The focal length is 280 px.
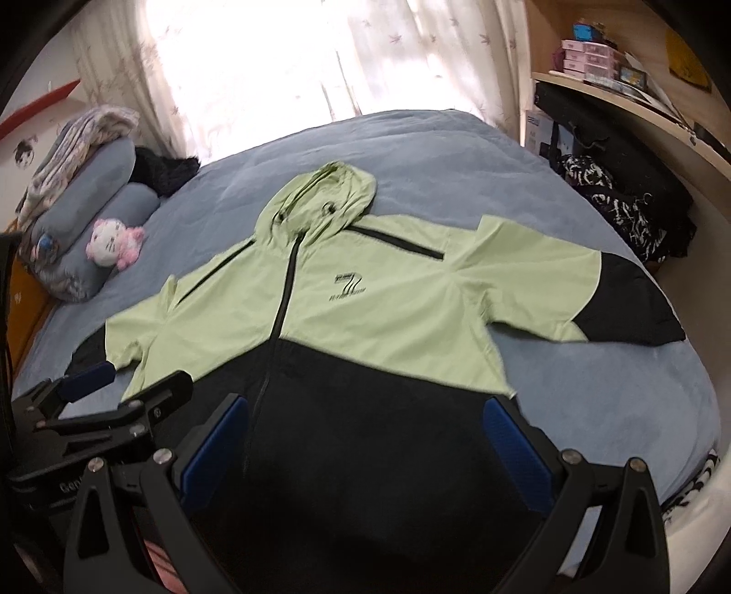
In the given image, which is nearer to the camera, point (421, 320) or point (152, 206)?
point (421, 320)

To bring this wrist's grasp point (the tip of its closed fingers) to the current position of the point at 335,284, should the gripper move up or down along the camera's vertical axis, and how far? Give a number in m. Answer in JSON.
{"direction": "up", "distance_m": 0.080}

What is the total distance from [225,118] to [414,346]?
4.904 ft

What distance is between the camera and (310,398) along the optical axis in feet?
0.93

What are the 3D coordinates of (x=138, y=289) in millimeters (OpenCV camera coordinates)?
(-600, -64, 553)

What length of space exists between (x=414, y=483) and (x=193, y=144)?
5.602 feet

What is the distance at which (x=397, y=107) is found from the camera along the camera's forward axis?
106.5 cm

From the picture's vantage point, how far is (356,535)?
0.17 metres

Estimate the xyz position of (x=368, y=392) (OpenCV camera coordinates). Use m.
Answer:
(0.001, 0.079, 0.276)

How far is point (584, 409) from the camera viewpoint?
8.32 inches

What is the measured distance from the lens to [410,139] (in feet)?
2.46

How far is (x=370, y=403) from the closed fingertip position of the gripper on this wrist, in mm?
146

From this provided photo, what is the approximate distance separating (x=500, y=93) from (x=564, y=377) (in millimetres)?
1257

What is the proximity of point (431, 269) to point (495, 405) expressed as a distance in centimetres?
29.8

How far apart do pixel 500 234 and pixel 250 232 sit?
0.51 meters

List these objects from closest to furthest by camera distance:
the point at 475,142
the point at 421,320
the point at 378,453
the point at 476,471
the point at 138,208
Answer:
the point at 476,471, the point at 378,453, the point at 421,320, the point at 475,142, the point at 138,208

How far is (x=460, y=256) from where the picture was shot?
374mm

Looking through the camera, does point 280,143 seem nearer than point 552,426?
No

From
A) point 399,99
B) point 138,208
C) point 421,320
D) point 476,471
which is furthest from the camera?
point 399,99

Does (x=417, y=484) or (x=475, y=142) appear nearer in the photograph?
(x=417, y=484)

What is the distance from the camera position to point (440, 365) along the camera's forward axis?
28.4cm

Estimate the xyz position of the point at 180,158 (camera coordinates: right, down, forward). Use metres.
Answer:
(-1.010, -0.842, 1.090)

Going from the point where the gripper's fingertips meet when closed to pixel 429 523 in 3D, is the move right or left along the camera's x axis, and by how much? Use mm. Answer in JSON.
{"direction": "right", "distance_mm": 48}

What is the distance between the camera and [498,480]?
181 mm

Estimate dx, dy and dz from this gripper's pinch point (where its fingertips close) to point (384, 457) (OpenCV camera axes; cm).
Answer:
(1.4, 8.9, 9.4)

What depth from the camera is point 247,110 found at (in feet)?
3.40

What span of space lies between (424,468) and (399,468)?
22 millimetres
